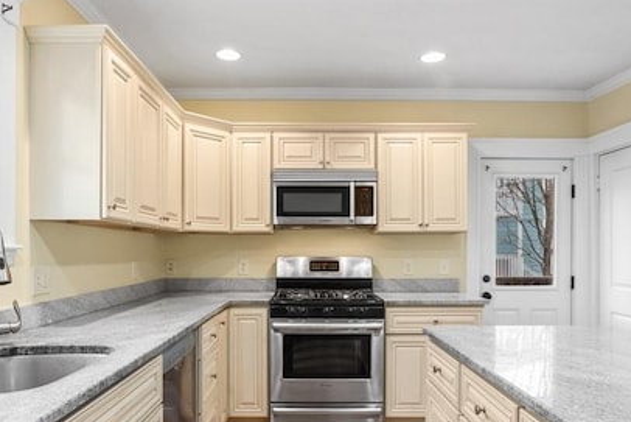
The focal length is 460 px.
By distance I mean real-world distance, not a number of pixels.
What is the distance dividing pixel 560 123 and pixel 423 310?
204cm

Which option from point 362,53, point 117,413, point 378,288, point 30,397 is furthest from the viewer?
point 378,288

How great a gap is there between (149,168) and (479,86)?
2.65 metres

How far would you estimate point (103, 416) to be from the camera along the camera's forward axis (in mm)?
1226

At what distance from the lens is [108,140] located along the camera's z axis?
81.9 inches

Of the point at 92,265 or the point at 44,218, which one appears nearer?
the point at 44,218

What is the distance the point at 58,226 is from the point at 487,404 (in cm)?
203

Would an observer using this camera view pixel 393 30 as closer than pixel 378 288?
Yes

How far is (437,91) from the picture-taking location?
12.5 ft

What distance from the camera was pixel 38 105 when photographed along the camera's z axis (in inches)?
81.4

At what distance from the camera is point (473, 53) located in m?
3.17

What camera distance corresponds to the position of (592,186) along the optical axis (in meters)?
3.74

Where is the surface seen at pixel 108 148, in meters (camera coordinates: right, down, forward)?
(-0.93, -0.27, 2.08)

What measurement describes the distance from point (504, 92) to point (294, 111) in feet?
5.65

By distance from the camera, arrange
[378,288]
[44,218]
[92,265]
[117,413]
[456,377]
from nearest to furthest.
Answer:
1. [117,413]
2. [456,377]
3. [44,218]
4. [92,265]
5. [378,288]

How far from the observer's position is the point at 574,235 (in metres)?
3.76

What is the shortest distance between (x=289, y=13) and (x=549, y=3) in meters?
1.39

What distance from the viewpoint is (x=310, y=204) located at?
3446 millimetres

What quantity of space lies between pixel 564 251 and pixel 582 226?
0.78 ft

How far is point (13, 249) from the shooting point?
72.4 inches

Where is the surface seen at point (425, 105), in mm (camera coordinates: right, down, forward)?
(898, -856, 3862)

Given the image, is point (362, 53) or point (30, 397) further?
point (362, 53)

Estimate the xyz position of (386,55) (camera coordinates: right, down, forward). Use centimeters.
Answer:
(47, -103, 317)
